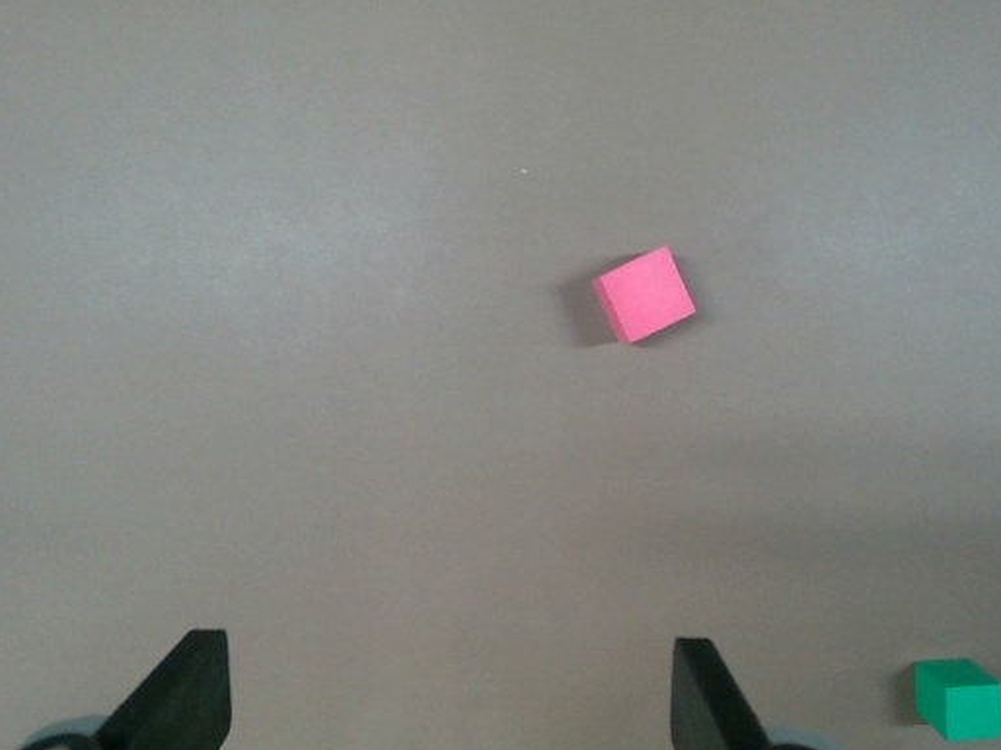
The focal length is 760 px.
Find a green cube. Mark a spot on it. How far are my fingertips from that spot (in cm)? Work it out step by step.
Where the fingertips would meet: at (451, 679), depth ≈ 16.4 cm
Green cube: at (957, 696), depth ≈ 64.9 cm
Ahead = object depth - fingertip depth = 64.9 - 16.4 = 48.5 cm
Right of the fingertips ≈ 40.8 cm
Down from the fingertips ≈ 20.0 cm
Distance = √(ahead² + right² + down²) = √(48.5² + 40.8² + 20.0²) = 66.5 cm
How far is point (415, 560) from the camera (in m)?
0.692
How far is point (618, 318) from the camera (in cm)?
61.5
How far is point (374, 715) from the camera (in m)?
0.707
